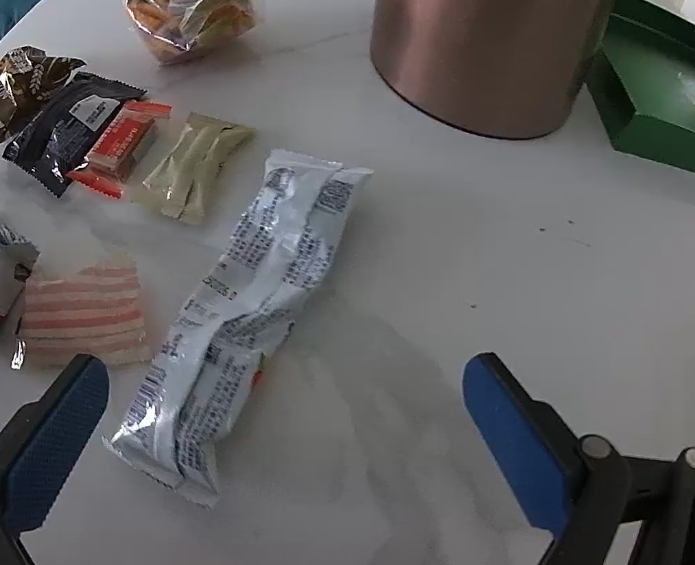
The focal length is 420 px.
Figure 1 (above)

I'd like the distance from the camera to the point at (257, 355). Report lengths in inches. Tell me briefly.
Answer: Maybe 5.9 in.
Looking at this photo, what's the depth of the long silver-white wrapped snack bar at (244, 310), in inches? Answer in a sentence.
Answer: The camera is 6.1 in from the long silver-white wrapped snack bar at (244, 310).
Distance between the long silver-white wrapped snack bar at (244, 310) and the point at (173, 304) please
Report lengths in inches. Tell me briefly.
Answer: Looks like 1.6 in.
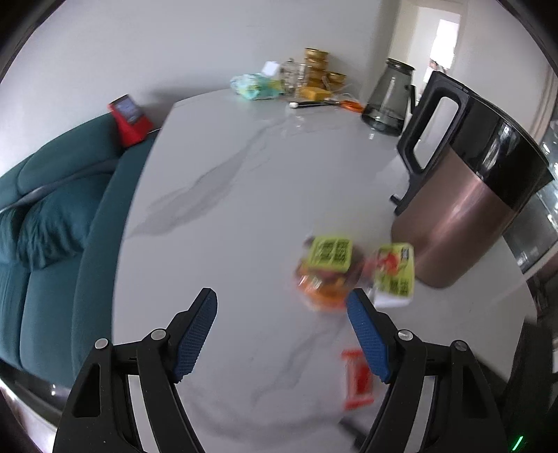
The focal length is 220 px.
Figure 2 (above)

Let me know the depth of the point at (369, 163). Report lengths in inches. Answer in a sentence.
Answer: It's roughly 15.8 in from the lens.
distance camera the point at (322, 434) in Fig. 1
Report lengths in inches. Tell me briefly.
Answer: Depth: 6.1 in.
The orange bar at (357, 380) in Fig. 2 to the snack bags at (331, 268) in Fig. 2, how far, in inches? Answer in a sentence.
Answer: I get 4.3 in.
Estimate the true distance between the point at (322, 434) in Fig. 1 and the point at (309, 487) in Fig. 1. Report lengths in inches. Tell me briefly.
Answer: Roughly 0.8 in in a straight line.
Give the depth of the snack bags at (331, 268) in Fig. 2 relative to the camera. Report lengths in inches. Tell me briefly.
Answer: 6.8 in.
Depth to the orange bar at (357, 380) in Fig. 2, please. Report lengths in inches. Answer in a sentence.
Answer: It's 6.0 in away.
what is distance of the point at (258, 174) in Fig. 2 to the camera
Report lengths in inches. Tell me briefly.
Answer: Looks like 13.2 in.
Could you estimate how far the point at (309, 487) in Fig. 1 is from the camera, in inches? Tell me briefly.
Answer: About 5.8 in.
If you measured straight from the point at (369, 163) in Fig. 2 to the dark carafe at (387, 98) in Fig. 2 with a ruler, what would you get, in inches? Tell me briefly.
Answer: About 11.1 in.
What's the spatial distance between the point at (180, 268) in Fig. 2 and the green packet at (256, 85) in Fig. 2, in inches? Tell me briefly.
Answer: Roughly 23.2 in.
